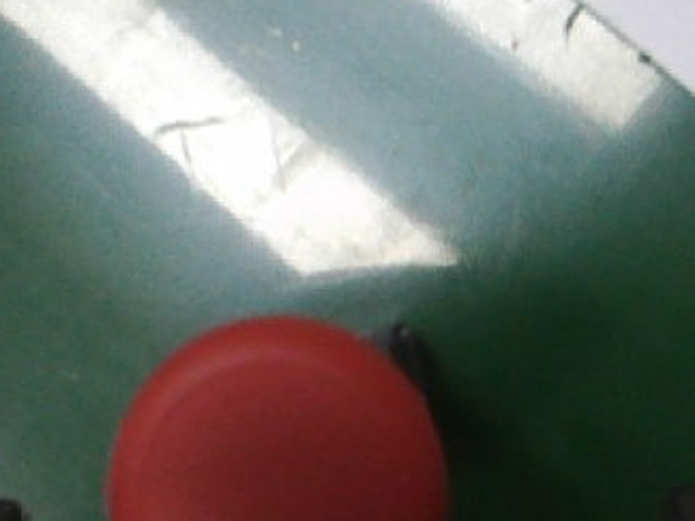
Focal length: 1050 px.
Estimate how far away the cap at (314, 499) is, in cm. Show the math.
Physical size: about 3.7 cm
Endpoints: (106, 483), (450, 511)
Size in pixels = sqrt((450 - 106)^2 + (511 - 483)^2) = 345 px
Distance from the camera = focal length * physical size / size in pixels = 1050 * 3.7 / 345 = 11.3 cm
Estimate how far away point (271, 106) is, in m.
0.193
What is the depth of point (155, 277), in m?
0.194
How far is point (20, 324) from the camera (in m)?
0.196
